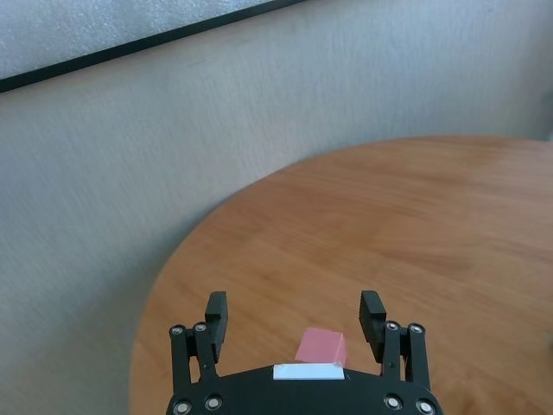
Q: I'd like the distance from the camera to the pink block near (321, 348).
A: Roughly 25.3 centimetres
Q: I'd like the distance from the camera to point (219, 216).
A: Roughly 51.0 centimetres
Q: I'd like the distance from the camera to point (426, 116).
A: Roughly 74.5 centimetres
